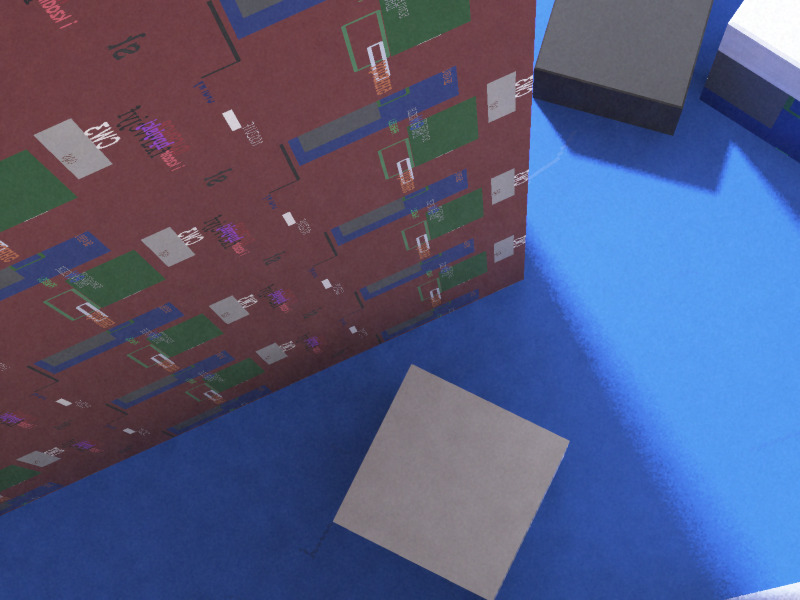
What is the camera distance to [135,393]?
1.062 ft

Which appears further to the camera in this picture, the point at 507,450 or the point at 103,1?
the point at 507,450

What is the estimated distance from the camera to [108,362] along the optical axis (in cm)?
29.0

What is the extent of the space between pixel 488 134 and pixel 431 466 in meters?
0.108

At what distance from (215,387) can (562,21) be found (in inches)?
4.51

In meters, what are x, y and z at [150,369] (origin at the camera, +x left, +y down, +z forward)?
(0.047, 0.013, 0.310)

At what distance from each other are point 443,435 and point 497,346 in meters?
0.046

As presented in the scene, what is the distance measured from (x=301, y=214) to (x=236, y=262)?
0.017 m

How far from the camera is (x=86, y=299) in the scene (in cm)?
24.7

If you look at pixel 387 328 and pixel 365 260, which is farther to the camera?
pixel 387 328

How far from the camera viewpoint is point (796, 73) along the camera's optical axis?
0.342 m

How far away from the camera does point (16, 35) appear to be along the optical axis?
15.4 cm

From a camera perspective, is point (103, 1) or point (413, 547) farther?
point (413, 547)

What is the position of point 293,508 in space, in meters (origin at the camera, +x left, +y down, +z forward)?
(0.025, 0.048, 0.383)

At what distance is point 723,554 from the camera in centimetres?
37.5

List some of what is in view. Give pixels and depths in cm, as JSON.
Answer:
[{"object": "cube", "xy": [452, 482], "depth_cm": 34.5}]

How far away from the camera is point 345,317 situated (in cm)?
34.2

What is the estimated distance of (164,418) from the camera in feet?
1.183
